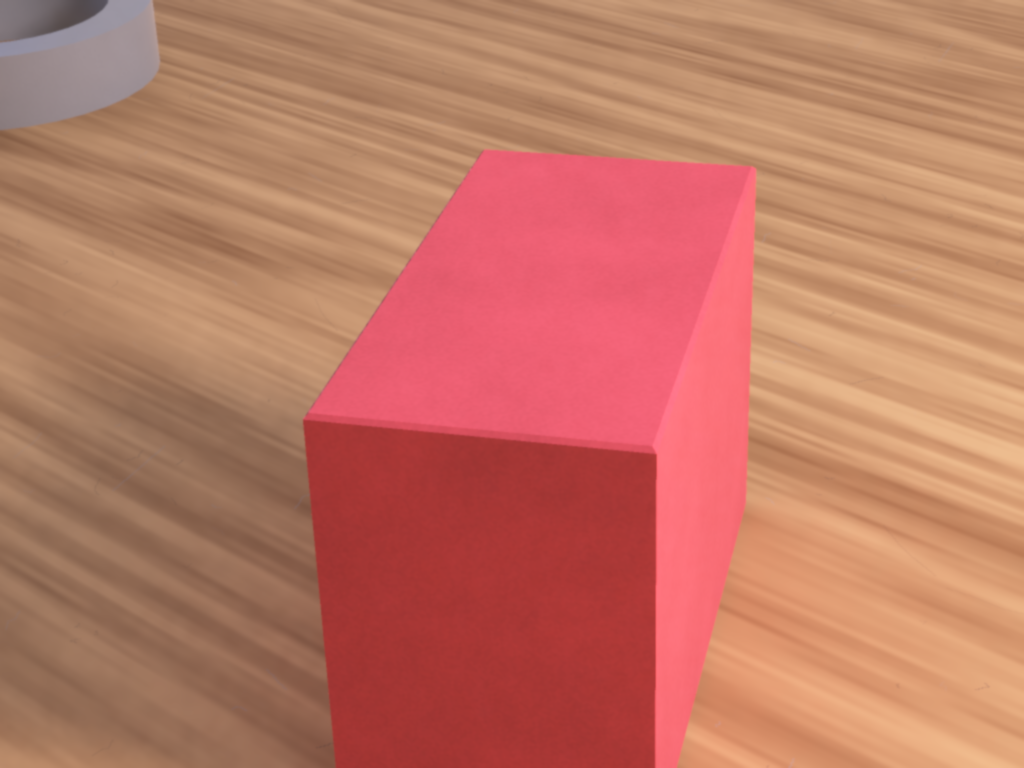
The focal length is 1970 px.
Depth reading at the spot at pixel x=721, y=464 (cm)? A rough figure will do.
37 cm.
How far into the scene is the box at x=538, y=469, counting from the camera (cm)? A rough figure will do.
30 cm.
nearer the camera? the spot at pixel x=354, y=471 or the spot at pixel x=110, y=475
The spot at pixel x=354, y=471.
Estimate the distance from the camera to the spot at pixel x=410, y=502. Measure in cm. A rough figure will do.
31 cm.
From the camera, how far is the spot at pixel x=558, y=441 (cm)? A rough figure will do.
29 cm.
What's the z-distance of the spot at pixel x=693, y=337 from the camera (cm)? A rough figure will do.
32 cm.
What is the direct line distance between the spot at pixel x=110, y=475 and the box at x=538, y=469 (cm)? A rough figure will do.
17 cm.
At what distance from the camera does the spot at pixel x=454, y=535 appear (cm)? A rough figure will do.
31 cm.
